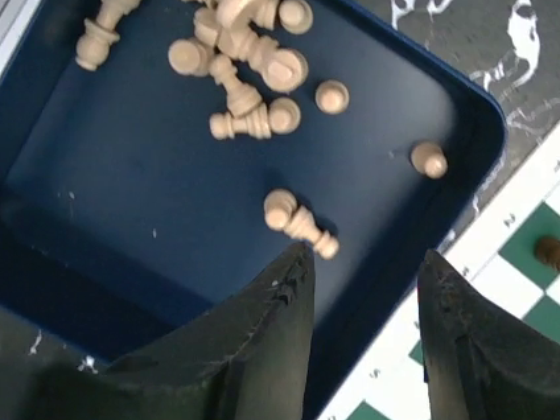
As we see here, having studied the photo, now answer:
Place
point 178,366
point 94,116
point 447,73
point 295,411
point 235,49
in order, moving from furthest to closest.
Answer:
point 94,116 > point 235,49 > point 447,73 > point 295,411 > point 178,366

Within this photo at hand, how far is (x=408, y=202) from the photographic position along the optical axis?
0.938 feet

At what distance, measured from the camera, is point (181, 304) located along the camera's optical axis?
310mm

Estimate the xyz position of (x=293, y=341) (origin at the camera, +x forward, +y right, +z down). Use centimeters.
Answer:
(11.0, 0.3, 2.5)

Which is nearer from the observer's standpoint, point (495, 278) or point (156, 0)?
point (156, 0)

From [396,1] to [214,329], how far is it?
0.716 ft

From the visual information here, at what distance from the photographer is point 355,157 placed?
28.3cm

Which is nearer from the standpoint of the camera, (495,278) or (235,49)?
(235,49)

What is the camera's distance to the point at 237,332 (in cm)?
9.0

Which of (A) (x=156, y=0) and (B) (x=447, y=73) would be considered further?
(A) (x=156, y=0)

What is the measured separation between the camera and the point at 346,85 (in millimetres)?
274

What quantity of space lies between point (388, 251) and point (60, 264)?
0.167m

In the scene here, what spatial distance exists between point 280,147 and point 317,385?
0.118 meters

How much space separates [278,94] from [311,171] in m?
0.041

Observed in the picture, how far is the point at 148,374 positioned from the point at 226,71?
20.9 cm

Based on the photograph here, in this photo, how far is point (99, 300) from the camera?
29.8cm

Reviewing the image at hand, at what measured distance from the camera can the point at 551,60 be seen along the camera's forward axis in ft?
0.867

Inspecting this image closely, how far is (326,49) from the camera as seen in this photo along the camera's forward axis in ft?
0.886

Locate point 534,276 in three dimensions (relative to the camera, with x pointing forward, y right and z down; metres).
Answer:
(0.292, 0.137, 0.036)

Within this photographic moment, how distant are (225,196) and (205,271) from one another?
0.041 metres

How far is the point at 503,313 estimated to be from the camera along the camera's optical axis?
9.3 centimetres

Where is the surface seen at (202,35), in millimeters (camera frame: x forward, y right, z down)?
(260, -33, -78)

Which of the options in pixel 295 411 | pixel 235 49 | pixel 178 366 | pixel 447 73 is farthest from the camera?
pixel 235 49
